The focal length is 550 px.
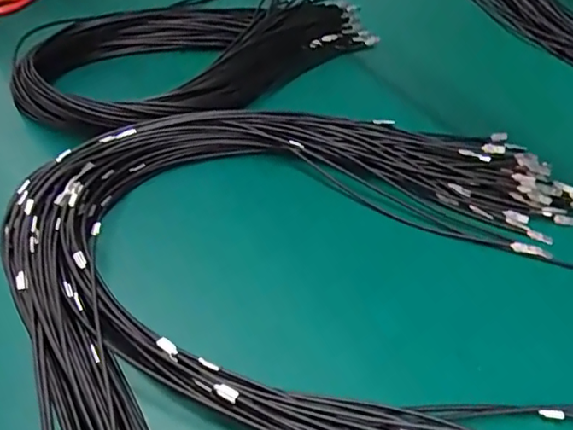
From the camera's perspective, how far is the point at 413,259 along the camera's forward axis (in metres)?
0.614

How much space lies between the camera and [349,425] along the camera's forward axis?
0.378 meters

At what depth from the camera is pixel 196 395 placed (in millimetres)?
374

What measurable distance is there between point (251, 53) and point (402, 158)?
0.801ft

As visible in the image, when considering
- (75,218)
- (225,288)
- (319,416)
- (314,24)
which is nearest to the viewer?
(319,416)

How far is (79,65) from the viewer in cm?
67.5

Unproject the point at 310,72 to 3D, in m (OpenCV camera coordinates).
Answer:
(0.031, -0.186, 0.719)

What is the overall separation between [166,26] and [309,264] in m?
0.386

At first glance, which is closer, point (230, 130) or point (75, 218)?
point (75, 218)

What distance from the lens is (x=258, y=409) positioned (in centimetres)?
36.9

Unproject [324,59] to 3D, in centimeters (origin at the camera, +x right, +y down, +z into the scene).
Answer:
(5.2, -21.0, 74.9)

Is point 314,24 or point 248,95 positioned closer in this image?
point 248,95

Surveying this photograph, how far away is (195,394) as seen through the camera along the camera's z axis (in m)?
0.375

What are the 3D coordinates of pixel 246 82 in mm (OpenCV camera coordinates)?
(-48, -159, 661)

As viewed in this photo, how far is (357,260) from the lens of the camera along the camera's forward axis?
596mm

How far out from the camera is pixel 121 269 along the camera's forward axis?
1.607 ft

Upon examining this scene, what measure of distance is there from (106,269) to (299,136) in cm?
24.2

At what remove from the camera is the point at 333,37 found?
766mm

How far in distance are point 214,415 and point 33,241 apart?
21.4 cm

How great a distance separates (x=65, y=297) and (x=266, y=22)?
47.1cm

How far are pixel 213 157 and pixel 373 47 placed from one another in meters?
0.340

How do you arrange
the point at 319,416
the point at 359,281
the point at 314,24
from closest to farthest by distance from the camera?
the point at 319,416, the point at 359,281, the point at 314,24

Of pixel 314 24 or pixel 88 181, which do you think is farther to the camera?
pixel 314 24
